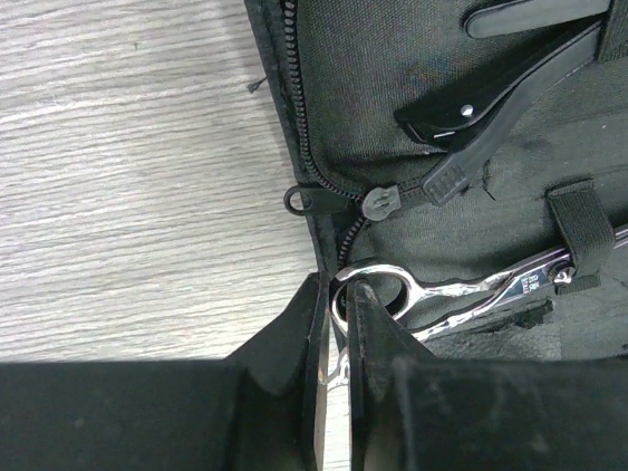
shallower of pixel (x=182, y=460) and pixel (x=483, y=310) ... pixel (x=182, y=460)
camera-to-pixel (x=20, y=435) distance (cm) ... 3.2
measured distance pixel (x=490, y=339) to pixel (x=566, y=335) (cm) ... 3.4
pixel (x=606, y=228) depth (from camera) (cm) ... 15.3
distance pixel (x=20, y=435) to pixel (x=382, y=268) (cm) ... 12.4
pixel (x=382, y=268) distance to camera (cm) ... 15.0
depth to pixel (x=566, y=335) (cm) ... 18.6
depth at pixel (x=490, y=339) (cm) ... 18.0
